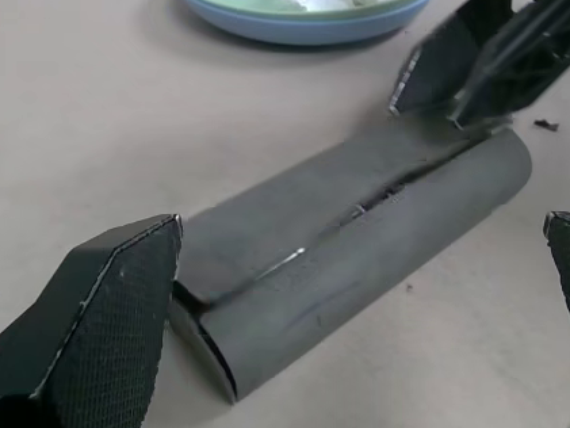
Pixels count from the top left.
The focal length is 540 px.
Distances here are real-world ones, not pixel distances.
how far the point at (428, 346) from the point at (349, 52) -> That's roughly 20.2 cm.
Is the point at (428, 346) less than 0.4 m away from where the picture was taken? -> yes
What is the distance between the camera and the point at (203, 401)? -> Somewhere near 16.2 cm.
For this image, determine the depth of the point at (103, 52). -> 31.9 cm from the camera.
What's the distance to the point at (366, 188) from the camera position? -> Estimated at 19.2 cm.
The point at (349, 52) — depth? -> It's 31.8 cm away.
